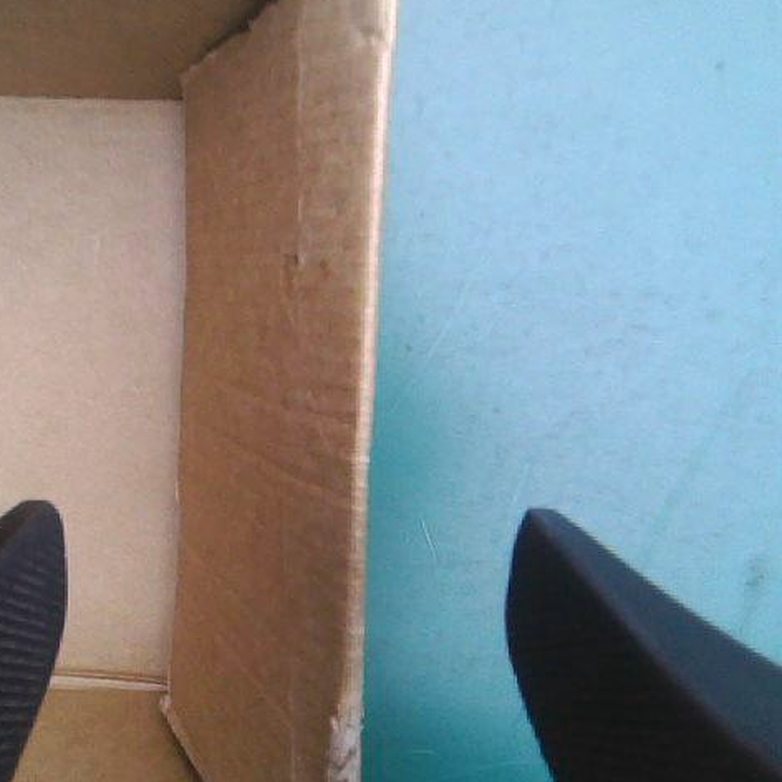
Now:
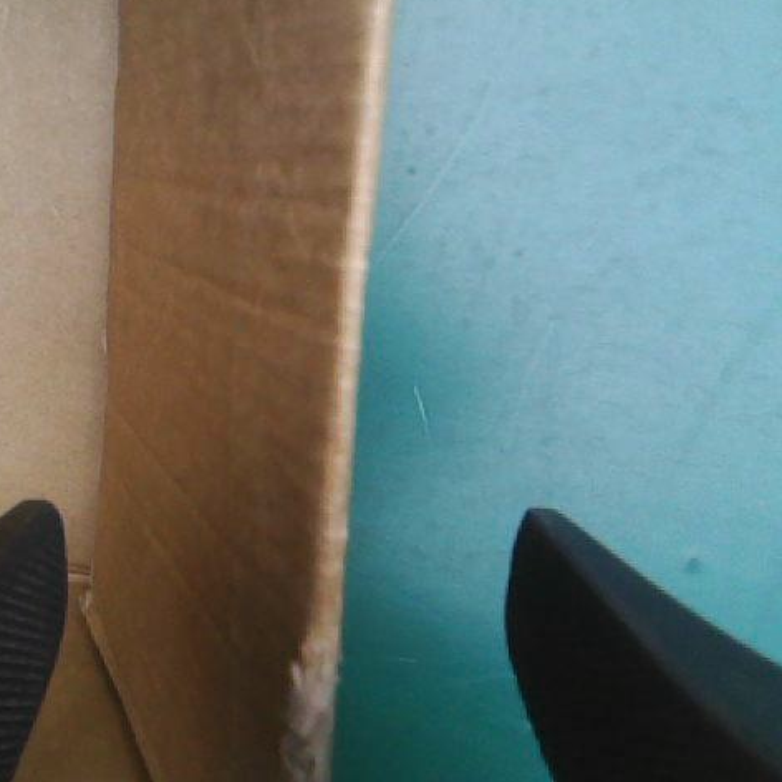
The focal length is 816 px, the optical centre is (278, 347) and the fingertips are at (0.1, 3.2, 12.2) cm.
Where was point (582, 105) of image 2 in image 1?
[539, 294]
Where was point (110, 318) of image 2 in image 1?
[181, 473]
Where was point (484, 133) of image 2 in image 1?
[463, 318]
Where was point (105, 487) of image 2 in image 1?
[180, 608]
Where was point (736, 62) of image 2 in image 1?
[657, 258]
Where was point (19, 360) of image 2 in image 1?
[106, 506]
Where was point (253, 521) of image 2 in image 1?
[301, 627]
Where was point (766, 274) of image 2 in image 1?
[695, 421]
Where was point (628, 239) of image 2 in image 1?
[583, 396]
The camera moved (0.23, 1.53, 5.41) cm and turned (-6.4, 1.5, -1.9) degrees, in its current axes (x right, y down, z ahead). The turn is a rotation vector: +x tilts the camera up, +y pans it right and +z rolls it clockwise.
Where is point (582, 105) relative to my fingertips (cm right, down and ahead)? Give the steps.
Same point in image 1: (539, 294)
Lens distortion: small
Without the rotation = (539, 294) rotated by (6.4, -1.5, 1.9) degrees = (522, 211)
Disparity in y = 211 - 105 = 106 px
Pixels from centre = 211 - 347 = -136 px
Depth = (focal length * move down - pixels from centre * move ahead) / disparity = (816 * 1.53 - (-136) * 5.41) / 106 = (1248.48 - (-735.76)) / 106 = 1984.24 / 106 = 18.7 cm
Right of the camera = (x - centre x) * depth / focal length = (582 - 278) * 18.7 / 816 = 7.0 cm
Down from the camera = (y - centre y) * depth / focal length = (105 - 347) * 18.7 / 816 = -5.5 cm
Offset = (right, down, depth) - fingertips = (7.0, -5.5, 18.7) - (0.1, 3.2, 12.2) = (6.9, -8.7, 6.5) cm
Between the fingers? no
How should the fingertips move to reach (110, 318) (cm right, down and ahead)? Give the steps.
Same point in image 1: (181, 473)
Lens distortion: small
Without the rotation = (181, 473) rotated by (6.4, -1.5, 1.9) degrees = (158, 378)
Disparity in y = 378 - 318 = 60 px
Pixels from centre = 378 - 347 = 31 px
Depth = (focal length * move down - pixels from centre * move ahead) / disparity = (816 * 1.53 - 31 * 5.41) / 60 = (1248.48 - 167.71) / 60 = 1080.77 / 60 = 18.0 cm
Right of the camera = (x - centre x) * depth / focal length = (110 - 278) * 18.0 / 816 = -3.7 cm
Down from the camera = (y - centre y) * depth / focal length = (318 - 347) * 18.0 / 816 = -0.6 cm
Offset = (right, down, depth) - fingertips = (-3.7, -0.6, 18.0) - (0.1, 3.2, 12.2) = (-3.8, -3.8, 5.8) cm
Between the fingers? no
